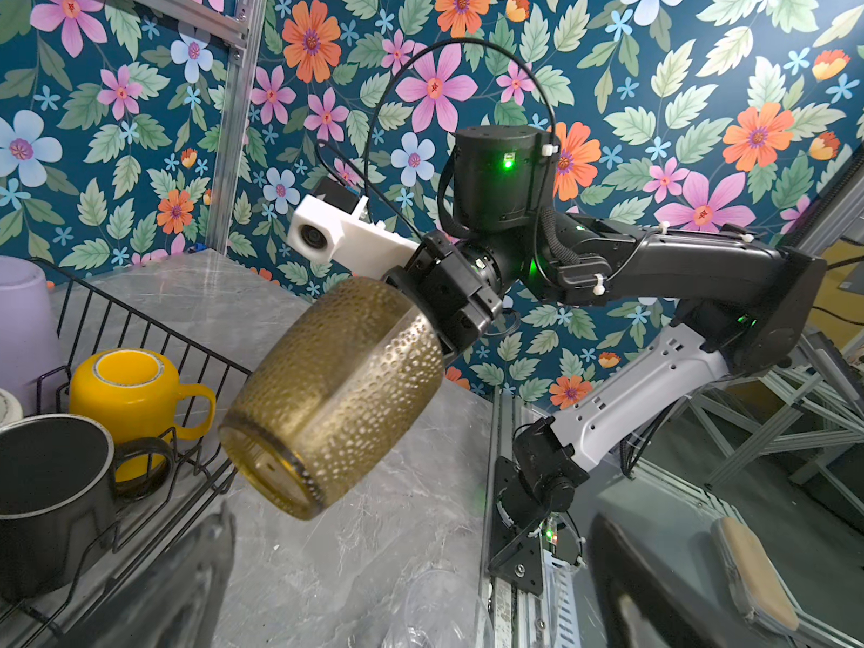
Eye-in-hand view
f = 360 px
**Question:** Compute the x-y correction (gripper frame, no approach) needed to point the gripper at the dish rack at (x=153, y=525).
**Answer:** 0.249 meters left / 0.231 meters down

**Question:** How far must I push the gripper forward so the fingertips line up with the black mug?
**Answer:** Approximately 0.111 meters

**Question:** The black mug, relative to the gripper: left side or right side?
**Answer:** Left

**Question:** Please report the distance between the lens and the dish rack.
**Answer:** Approximately 0.353 meters

